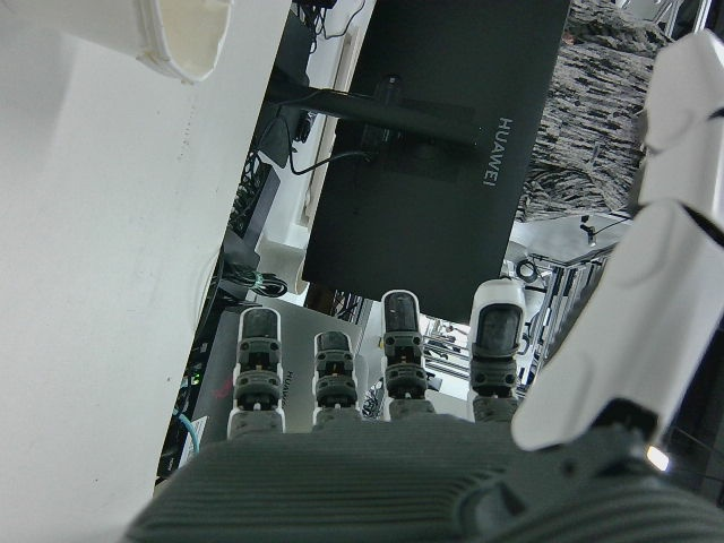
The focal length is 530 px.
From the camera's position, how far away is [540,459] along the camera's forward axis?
8.4 centimetres

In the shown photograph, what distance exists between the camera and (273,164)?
85.1 centimetres

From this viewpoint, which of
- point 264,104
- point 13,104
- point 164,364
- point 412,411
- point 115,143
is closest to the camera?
point 412,411

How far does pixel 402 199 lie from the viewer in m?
0.798

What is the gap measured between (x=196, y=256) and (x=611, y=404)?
56.4 centimetres

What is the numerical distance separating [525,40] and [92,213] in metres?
0.650

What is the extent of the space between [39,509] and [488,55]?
0.786 meters

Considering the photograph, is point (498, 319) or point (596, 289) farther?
point (498, 319)

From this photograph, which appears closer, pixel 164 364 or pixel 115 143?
pixel 115 143

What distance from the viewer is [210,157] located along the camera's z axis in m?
0.566

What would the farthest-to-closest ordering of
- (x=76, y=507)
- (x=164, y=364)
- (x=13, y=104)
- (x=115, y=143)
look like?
(x=164, y=364) → (x=76, y=507) → (x=115, y=143) → (x=13, y=104)

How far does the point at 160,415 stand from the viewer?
2.029 feet

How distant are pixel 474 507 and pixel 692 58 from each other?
92mm

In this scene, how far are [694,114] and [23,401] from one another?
46.7cm

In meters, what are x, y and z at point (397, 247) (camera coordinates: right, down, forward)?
(0.051, -0.043, 0.792)

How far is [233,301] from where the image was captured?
2.615 ft

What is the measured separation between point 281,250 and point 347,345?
2.238 ft

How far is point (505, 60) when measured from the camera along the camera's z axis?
0.778 m

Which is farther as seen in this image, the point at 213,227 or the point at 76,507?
the point at 213,227

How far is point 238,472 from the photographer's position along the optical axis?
9.4 cm

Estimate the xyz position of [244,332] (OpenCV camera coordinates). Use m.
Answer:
(-0.050, 0.024, 0.219)

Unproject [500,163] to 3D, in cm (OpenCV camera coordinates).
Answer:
(19.9, -16.3, 76.2)

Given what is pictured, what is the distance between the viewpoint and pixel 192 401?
2.464ft
